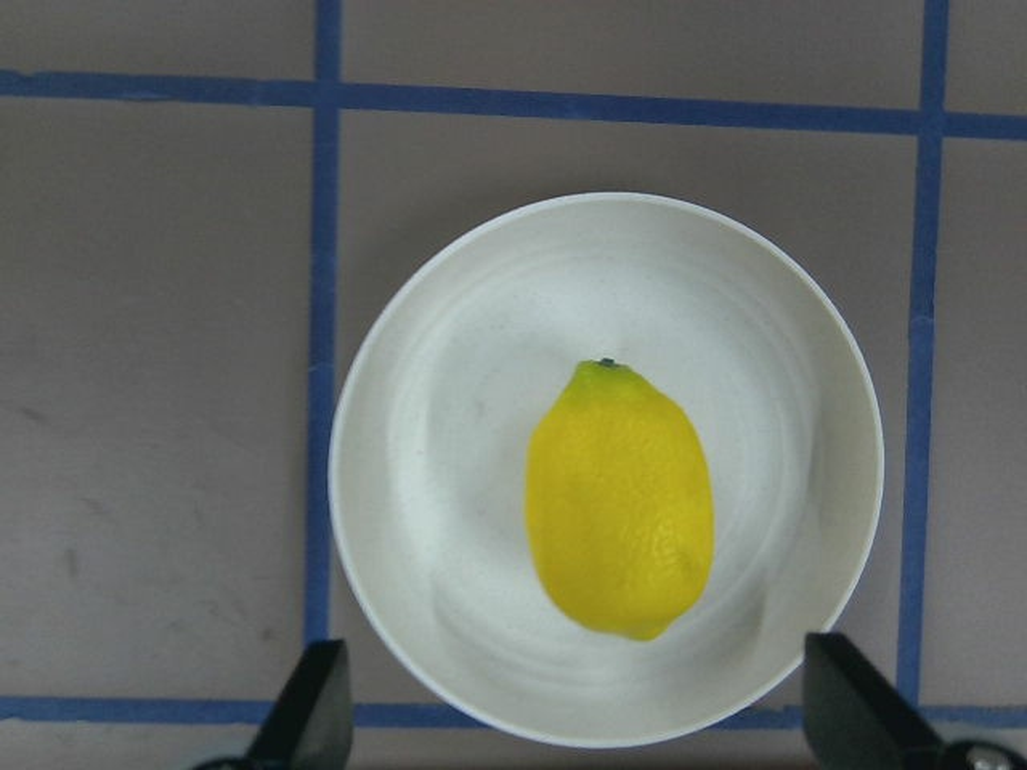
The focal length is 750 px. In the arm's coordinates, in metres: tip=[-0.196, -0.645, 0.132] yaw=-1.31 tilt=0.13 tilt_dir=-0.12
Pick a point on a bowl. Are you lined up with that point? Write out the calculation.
Bowl: at (650, 281)
Going straight down, the gripper lands at: (543, 569)
Offset right in the image ≈ 0.046 m
Offset up in the image ≈ 0.098 m
Image right, in the arm's axes = (cos(yaw), sin(yaw)) = (cos(-1.31), sin(-1.31)) = (0.258, -0.966)
Image up, in the arm's axes = (-sin(yaw), cos(yaw)) = (0.966, 0.258)
Move = offset right × image right + offset up × image up = 0.046 × (0.258, -0.966) + 0.098 × (0.966, 0.258) = (0.107, -0.019) m
New position = tip + move = (-0.196, -0.645) + (0.107, -0.019) = (-0.089, -0.664) m
Distance to move = √(0.107² + (-0.019)²) = 0.109 m
Lined up (within 0.02 m)? 0.109 ≥ 0.02, so no
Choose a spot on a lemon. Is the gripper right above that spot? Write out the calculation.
Lemon: at (618, 496)
Going straight down, the gripper lands at: (543, 569)
Offset right in the image ≈ 0.022 m
Offset up in the image ≈ 0.025 m
Image right, in the arm's axes = (cos(yaw), sin(yaw)) = (cos(-1.31), sin(-1.31)) = (0.258, -0.966)
Image up, in the arm's axes = (-sin(yaw), cos(yaw)) = (0.966, 0.258)
Move = offset right × image right + offset up × image up = 0.022 × (0.258, -0.966) + 0.025 × (0.966, 0.258) = (0.030, -0.015) m
New position = tip + move = (-0.196, -0.645) + (0.030, -0.015) = (-0.166, -0.660) m
Distance to move = √(0.030² + (-0.015)²) = 0.034 m
Lined up (within 0.02 m)? 0.034 ≥ 0.02, so no
